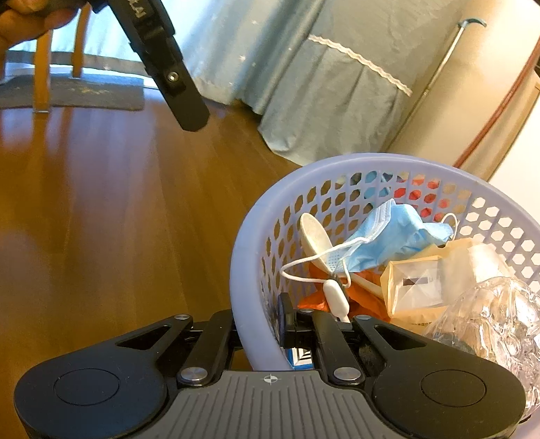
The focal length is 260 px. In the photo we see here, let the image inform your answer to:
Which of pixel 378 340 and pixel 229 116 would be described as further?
pixel 229 116

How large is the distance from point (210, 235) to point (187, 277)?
86 mm

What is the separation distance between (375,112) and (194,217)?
0.569m

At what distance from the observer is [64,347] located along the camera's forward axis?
16.0 centimetres

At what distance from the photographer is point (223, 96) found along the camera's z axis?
2.708 ft

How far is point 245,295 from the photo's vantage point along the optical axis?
96 millimetres

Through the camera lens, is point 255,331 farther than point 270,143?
No

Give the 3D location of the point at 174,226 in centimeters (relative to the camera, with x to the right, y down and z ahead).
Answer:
(-12.8, 0.8, 34.4)

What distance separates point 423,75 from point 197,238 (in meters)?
0.779

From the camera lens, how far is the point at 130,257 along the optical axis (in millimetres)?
273

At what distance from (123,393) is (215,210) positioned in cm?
37.5

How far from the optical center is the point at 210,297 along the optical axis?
281 millimetres

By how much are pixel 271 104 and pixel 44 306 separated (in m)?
0.774

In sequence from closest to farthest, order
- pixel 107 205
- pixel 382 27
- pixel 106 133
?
1. pixel 107 205
2. pixel 106 133
3. pixel 382 27

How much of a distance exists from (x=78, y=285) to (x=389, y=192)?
307mm

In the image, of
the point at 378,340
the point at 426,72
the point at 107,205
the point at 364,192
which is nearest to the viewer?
the point at 378,340

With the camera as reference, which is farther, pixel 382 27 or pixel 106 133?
pixel 382 27

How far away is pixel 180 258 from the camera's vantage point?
1.001 feet

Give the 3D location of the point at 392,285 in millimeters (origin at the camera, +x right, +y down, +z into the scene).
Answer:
(71, 37, 139)

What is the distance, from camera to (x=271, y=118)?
29.99 inches

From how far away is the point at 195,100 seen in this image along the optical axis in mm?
134

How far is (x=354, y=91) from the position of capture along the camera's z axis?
63.9 centimetres

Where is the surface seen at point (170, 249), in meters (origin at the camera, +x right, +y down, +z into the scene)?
(-0.123, 0.035, 0.311)
